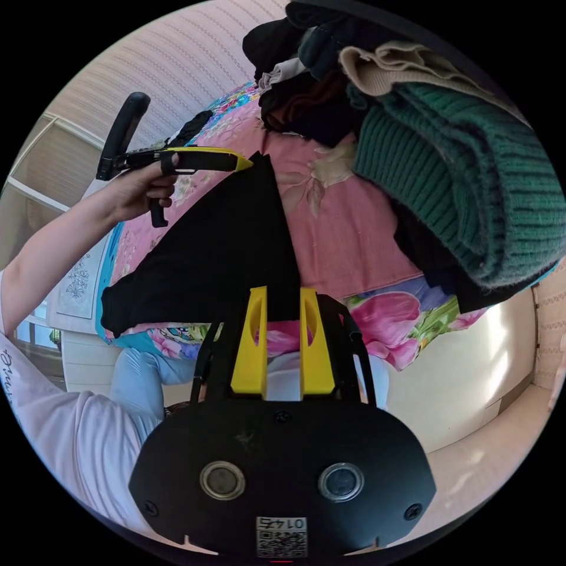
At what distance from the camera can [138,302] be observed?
35.6 cm

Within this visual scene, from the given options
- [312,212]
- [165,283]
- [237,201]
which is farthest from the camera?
[165,283]

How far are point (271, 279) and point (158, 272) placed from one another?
0.31 metres

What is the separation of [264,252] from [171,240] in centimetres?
26.4

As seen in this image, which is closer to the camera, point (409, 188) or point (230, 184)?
point (409, 188)

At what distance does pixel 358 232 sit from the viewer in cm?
17.3

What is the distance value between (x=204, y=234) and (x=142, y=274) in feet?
0.98

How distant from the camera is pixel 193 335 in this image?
0.29 meters

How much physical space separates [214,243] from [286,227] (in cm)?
12.5

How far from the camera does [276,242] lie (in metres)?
0.21

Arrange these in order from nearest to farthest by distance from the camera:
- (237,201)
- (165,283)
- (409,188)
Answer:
(409,188)
(237,201)
(165,283)

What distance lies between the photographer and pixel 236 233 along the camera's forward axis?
236 mm

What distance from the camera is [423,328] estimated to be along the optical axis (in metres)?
0.19

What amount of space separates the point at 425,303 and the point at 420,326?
0.188 ft

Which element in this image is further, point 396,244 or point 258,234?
point 258,234

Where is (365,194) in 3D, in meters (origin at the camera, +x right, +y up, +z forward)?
(0.099, 0.116, 0.167)

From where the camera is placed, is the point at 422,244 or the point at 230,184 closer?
the point at 422,244

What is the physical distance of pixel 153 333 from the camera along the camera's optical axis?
0.35 metres

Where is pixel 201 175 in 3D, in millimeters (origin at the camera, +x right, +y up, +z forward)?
(-219, 303, 343)

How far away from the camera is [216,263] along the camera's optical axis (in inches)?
9.75

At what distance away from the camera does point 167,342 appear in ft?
1.16

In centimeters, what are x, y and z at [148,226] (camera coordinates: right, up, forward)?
(-52.5, 24.5, 47.8)

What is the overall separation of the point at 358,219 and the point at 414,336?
186 mm
